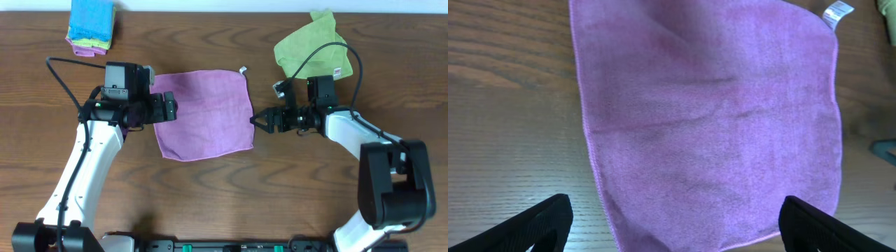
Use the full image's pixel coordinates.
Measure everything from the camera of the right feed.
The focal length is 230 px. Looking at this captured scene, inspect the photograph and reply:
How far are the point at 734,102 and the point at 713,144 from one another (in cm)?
5.5

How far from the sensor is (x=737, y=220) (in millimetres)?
260

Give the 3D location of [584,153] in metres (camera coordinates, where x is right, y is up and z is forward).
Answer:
(-0.086, -0.026, 0.217)

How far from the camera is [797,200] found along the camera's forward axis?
0.281 ft

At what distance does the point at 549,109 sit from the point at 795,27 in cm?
30.3

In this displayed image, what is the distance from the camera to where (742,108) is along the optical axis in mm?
267

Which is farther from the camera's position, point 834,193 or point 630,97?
point 834,193

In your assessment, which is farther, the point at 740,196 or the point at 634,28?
the point at 740,196

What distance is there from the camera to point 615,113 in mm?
226

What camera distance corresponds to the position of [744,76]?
26.8 cm

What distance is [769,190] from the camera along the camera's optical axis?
0.903 ft

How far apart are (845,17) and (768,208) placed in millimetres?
286

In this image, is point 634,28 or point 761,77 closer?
point 634,28

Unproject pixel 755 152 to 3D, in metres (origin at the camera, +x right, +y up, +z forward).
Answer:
(0.097, -0.031, 0.270)

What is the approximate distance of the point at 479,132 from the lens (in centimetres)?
19.3

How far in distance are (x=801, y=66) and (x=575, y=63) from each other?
268 mm

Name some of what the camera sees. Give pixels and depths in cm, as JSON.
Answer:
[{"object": "cloth", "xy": [713, 119], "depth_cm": 25.6}]

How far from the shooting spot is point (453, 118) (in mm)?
188
